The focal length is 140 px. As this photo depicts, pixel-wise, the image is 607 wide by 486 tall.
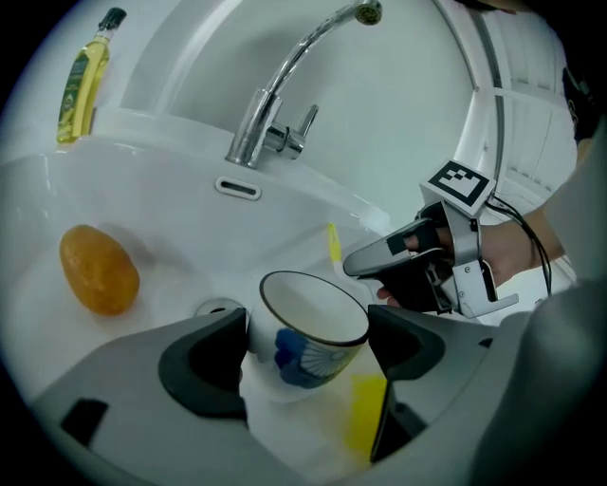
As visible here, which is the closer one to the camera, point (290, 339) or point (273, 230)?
point (290, 339)

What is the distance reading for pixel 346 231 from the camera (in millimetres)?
262

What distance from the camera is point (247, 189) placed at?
155mm

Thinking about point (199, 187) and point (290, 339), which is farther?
point (199, 187)

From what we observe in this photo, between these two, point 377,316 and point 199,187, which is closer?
point 377,316

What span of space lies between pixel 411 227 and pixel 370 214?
1.061 feet

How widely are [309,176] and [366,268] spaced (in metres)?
0.217

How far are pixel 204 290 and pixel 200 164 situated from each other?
138 millimetres

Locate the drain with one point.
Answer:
(217, 308)

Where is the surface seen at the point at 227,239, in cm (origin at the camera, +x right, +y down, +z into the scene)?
(-9.3, -0.2, 15.9)

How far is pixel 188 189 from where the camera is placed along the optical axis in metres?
0.119

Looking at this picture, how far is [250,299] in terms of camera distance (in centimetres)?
17.2

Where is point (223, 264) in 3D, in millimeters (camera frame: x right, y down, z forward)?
(-102, 29, 164)

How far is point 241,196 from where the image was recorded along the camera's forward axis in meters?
0.153

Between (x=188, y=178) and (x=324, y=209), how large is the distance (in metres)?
0.185

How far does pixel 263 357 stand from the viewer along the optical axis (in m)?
0.077

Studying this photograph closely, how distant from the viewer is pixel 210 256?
15.3cm

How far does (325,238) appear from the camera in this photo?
9.51 inches
